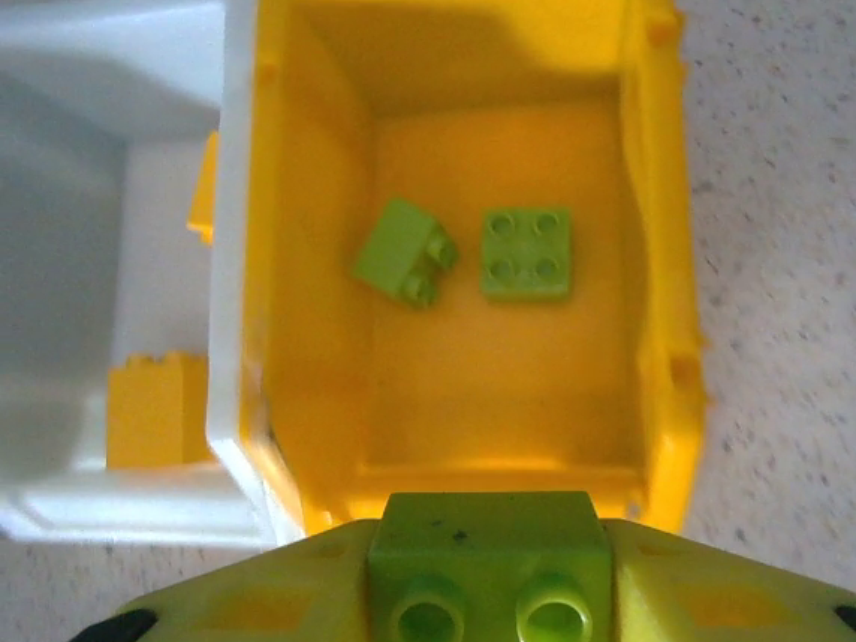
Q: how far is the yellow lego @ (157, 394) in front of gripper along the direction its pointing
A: 11.3 cm from the fingertips.
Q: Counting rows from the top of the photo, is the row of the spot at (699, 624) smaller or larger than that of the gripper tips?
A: The row number is larger for the spot at (699, 624).
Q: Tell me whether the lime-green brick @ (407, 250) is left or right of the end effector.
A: The answer is left.
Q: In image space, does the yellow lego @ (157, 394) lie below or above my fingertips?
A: The yellow lego @ (157, 394) appears above the fingertips in the camera image.
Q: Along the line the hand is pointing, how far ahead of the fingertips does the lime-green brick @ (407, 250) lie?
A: About 12.6 cm.
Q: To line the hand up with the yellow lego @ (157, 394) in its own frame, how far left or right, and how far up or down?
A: Shift 12.1 cm to the left and 4.3 cm down.
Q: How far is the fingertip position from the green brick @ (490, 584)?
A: My estimate: 1.8 cm.
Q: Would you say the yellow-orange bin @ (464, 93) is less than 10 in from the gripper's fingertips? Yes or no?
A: yes
